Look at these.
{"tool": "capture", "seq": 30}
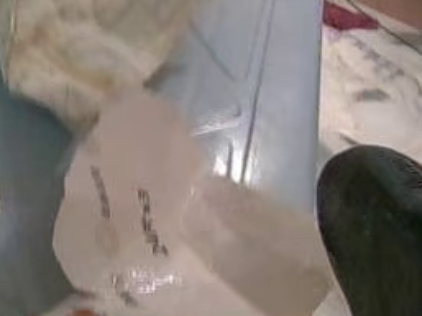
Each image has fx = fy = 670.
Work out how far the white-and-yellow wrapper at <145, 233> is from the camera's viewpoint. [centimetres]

The white-and-yellow wrapper at <145, 233> sits about 18.2 centimetres away.

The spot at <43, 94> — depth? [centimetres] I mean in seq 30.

Roughly 20.3 centimetres from the viewpoint.

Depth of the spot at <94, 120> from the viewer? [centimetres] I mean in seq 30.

Around 20.4 centimetres.

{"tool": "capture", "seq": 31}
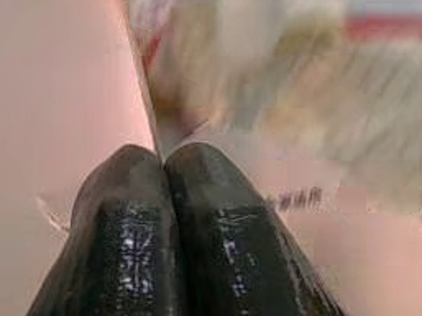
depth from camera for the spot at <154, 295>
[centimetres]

6.2 centimetres.

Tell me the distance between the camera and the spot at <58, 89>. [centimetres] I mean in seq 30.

It's 20.8 centimetres away.

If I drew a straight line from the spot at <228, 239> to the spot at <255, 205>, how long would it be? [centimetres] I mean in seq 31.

Roughly 0.7 centimetres.

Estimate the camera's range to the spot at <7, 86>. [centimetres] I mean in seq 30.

Roughly 19.9 centimetres from the viewpoint.

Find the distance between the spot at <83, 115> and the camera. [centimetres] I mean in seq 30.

Close to 20.4 centimetres.

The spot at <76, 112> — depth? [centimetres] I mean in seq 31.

That's 12.9 centimetres.

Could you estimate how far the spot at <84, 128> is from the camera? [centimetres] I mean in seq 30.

20.2 centimetres.

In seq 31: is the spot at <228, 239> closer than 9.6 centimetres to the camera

yes

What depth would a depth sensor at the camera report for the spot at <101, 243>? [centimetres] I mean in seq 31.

Depth: 6.6 centimetres.

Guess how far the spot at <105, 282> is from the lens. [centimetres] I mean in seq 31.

Maybe 6.2 centimetres.

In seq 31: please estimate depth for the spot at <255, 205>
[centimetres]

The depth is 7.6 centimetres.

